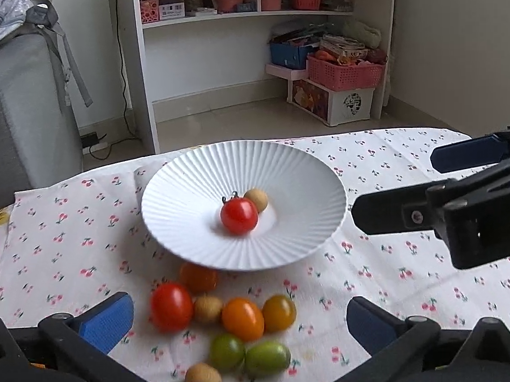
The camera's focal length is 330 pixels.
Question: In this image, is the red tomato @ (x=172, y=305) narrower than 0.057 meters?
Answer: yep

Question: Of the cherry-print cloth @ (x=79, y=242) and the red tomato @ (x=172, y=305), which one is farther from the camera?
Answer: the cherry-print cloth

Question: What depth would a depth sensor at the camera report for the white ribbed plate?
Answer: 0.36 meters

